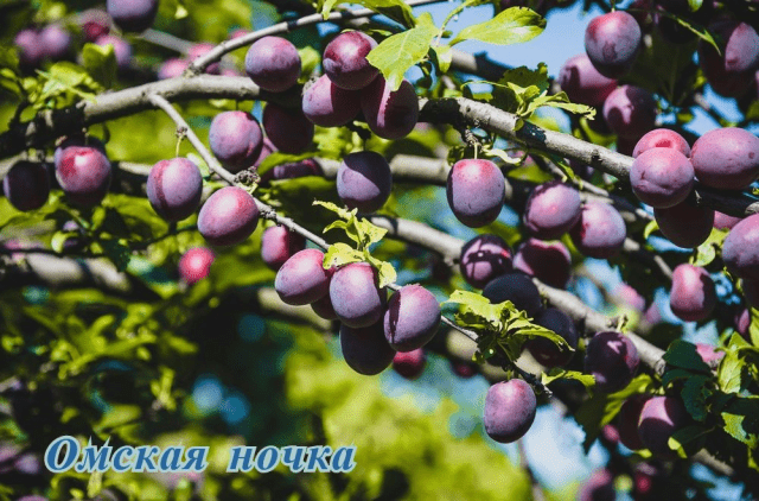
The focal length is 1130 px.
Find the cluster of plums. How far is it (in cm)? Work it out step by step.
Location: (331, 90)
Edge pixels: (246, 71), (418, 108)
Size in pixels = √((418 - 246)² + (108 - 71)²) = 176 px
Real size ≈ 9.5 cm
Distance = focal length × real size / size in pixels = 1130 × 9.5 / 176 = 61.0 cm
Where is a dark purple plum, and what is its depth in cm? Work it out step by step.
Location: (476, 191)
Edge pixels: (473, 159), (478, 227)
Size in pixels = √((478 - 473)² + (227 - 159)²) = 68 px
Real size ≈ 3.6 cm
Distance = focal length × real size / size in pixels = 1130 × 3.6 / 68 = 59.8 cm
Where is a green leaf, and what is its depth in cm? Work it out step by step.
Location: (505, 27)
Edge pixels: (451, 40), (544, 20)
Size in pixels = √((544 - 451)² + (40 - 20)²) = 95 px
Real size ≈ 5.3 cm
Distance = focal length × real size / size in pixels = 1130 × 5.3 / 95 = 63.0 cm
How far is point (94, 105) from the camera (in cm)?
70.1
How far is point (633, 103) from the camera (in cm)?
70.3
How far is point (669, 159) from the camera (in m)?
0.543
